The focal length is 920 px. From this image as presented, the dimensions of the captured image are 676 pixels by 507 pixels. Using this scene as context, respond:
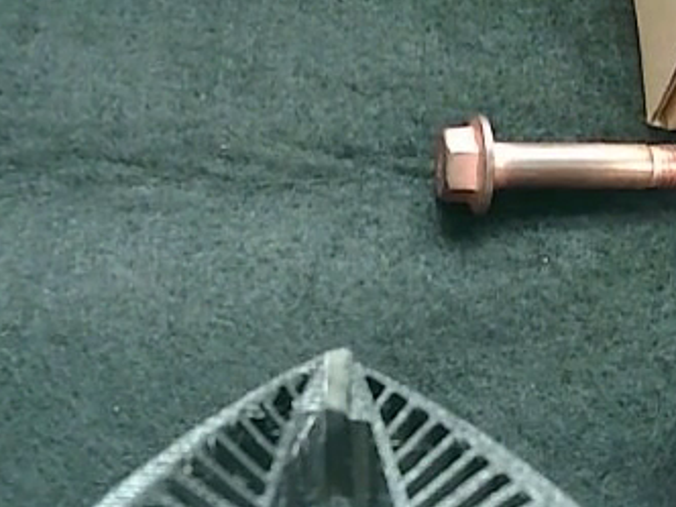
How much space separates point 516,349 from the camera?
177 mm

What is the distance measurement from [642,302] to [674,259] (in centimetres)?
1.2

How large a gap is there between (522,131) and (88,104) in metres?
0.091

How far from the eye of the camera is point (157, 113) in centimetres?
19.8

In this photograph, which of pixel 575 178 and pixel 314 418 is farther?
pixel 575 178

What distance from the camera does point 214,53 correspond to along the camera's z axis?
0.669 feet

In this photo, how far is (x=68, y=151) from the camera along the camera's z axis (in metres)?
0.194

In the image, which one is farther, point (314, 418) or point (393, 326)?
point (393, 326)

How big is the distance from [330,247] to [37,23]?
82 millimetres

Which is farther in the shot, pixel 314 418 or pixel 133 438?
pixel 133 438

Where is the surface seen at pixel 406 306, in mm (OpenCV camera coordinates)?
(13, 10, 180)

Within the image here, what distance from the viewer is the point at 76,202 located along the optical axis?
0.620 ft

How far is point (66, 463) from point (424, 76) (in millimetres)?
106

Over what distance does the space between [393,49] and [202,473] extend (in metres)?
0.126

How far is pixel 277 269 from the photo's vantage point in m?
0.183

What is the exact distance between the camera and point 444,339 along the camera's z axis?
17.7 cm

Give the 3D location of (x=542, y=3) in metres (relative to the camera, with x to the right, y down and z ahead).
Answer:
(0.047, -0.058, 0.211)

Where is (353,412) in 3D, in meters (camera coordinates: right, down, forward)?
(0.002, 0.021, 0.121)

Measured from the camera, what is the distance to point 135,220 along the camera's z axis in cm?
18.7

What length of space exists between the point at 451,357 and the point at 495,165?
38mm

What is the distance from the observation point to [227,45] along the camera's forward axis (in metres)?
0.205
